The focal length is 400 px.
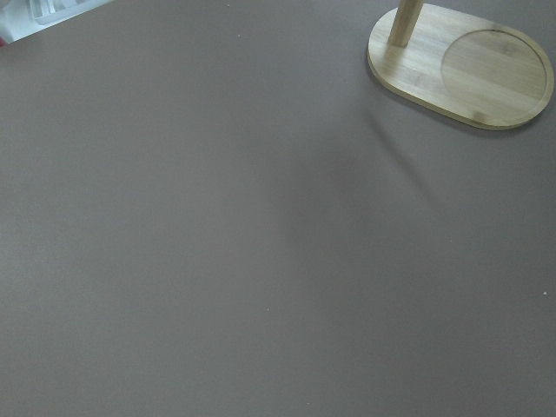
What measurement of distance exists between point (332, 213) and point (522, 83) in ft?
0.883

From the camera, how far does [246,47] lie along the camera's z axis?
1.650 ft

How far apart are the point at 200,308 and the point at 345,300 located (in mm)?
150

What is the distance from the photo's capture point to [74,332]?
1.367ft

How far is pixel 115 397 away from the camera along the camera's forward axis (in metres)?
0.398

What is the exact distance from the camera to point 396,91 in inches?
18.65

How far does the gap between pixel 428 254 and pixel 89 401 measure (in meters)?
0.373

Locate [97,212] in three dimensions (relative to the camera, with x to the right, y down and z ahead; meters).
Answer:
(-0.202, 0.002, 0.453)

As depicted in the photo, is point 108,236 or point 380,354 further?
point 108,236

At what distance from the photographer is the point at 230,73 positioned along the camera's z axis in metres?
0.494

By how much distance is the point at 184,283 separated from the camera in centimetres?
42.6

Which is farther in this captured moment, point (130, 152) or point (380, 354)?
point (130, 152)

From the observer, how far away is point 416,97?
46.6 centimetres

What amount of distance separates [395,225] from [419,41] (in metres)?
0.230

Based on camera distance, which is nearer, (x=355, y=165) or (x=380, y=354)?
(x=380, y=354)

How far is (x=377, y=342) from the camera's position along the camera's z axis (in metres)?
0.402

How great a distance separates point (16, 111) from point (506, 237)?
0.584 m

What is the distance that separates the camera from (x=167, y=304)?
0.421m

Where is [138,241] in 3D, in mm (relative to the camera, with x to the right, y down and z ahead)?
(-153, 33, 441)

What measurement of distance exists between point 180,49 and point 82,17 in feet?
0.472

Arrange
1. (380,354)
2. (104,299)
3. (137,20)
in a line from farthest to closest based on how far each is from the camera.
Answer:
(137,20) → (104,299) → (380,354)

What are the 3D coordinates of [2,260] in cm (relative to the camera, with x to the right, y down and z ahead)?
(-30.3, 5.4, 44.1)

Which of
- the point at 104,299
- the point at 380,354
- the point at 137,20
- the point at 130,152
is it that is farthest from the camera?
the point at 137,20
